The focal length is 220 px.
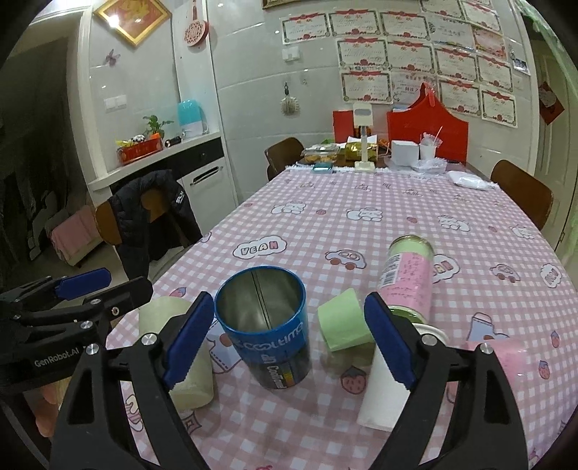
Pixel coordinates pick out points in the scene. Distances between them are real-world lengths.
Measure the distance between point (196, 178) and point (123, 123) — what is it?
62.4 centimetres

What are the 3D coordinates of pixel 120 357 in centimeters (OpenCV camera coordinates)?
(-6.5, 4.8, 5.8)

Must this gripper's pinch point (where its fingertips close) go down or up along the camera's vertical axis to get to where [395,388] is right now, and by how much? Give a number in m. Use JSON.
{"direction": "down", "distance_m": 0.077}

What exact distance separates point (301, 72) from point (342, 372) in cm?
133.9

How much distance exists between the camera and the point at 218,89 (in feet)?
4.005

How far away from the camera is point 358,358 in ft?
0.659

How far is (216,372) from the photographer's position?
0.202 meters

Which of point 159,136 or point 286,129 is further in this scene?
point 286,129

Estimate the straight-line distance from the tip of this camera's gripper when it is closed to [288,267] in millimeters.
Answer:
214

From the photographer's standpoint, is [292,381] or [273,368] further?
[292,381]

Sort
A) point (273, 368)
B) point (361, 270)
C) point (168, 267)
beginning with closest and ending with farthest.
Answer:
point (273, 368) → point (361, 270) → point (168, 267)

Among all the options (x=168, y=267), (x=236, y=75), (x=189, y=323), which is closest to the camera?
(x=189, y=323)

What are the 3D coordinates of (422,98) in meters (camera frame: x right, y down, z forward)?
(0.683, -0.696, 0.827)

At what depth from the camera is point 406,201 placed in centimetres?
48.7

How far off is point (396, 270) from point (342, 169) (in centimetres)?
59.3

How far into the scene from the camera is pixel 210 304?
10.7 cm

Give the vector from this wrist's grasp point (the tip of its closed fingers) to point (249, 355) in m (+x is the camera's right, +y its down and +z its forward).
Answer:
(-0.029, 0.050, 0.013)

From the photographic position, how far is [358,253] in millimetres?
351

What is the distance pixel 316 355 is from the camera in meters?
0.212

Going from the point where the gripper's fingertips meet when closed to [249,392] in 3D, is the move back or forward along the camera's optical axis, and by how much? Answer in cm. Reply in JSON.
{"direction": "forward", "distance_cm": 5.3}

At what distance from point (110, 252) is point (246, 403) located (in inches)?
90.20

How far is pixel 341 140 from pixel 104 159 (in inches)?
51.46

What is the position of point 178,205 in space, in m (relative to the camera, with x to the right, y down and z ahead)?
(-0.499, -0.138, 0.926)

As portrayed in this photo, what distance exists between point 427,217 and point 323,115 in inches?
37.62

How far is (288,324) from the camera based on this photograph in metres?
0.130

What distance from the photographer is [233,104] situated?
1256 millimetres

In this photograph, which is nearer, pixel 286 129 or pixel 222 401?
pixel 222 401
